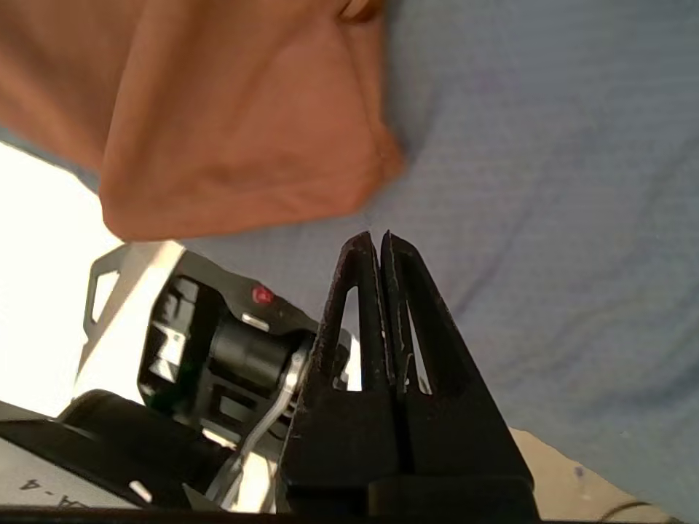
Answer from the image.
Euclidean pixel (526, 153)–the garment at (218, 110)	162 millimeters
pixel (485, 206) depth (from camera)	239 millimeters
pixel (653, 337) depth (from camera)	237 millimeters
